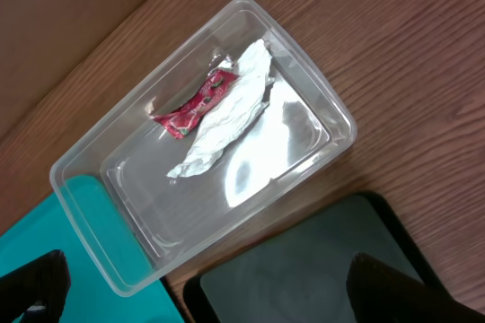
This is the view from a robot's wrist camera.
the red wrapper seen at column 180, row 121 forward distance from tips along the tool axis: 306 millimeters
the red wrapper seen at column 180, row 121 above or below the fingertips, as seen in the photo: Above
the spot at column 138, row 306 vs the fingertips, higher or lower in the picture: Lower
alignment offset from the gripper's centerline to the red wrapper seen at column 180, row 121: Left 38 millimeters; down 44 millimeters
